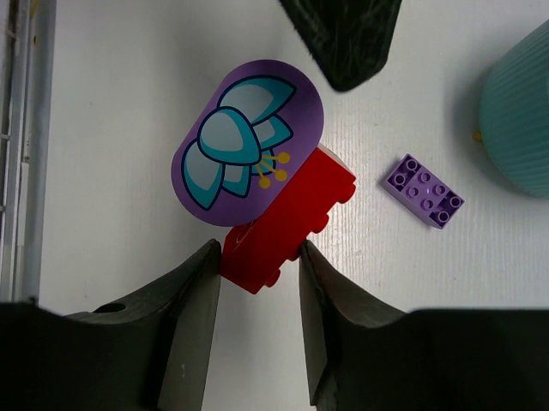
1. Length of the purple lego (longest side)?
a) 0.036 meters b) 0.102 meters c) 0.173 meters d) 0.060 meters
d)
2. Please work out how wide the purple lego is.
a) 0.148 meters b) 0.034 meters c) 0.071 meters d) 0.310 meters
b)
3. Quick one: depth of the purple lego?
a) 0.135 meters b) 0.064 meters c) 0.281 meters d) 0.031 meters
c)
